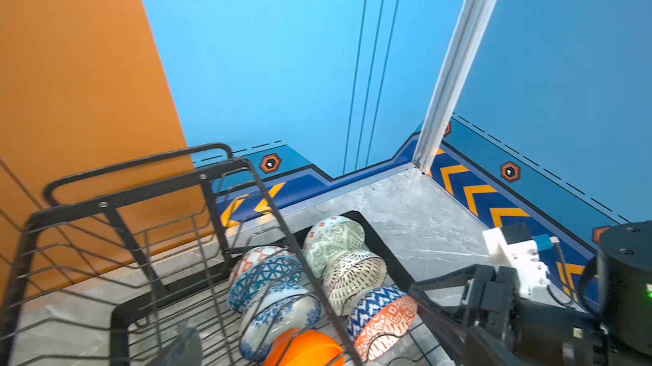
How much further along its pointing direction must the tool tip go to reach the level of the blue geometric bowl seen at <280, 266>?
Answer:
24 cm
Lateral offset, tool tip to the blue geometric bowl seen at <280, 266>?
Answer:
left 7 cm
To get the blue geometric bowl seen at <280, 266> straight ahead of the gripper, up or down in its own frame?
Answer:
down
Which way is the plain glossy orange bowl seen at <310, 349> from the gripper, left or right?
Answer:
left
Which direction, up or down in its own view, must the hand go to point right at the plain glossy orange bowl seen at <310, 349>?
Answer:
down
